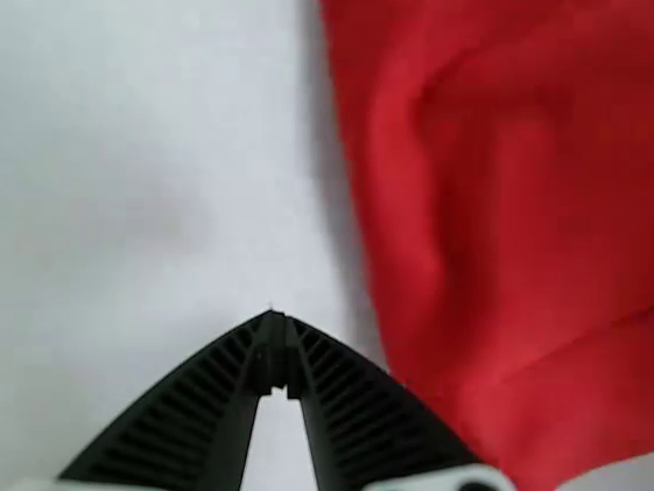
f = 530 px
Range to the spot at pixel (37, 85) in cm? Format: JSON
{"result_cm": 13.6}
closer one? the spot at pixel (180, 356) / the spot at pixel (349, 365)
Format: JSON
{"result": "spot at pixel (349, 365)"}
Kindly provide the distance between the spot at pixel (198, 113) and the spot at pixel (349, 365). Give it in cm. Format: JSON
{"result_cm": 7.8}
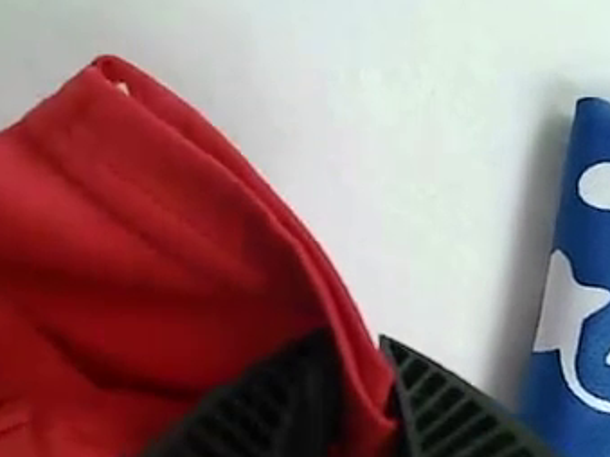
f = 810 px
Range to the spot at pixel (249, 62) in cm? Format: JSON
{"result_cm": 18.0}
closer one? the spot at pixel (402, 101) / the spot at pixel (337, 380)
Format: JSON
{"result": "spot at pixel (337, 380)"}
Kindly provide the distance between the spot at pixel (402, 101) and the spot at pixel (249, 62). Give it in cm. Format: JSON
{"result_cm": 3.4}
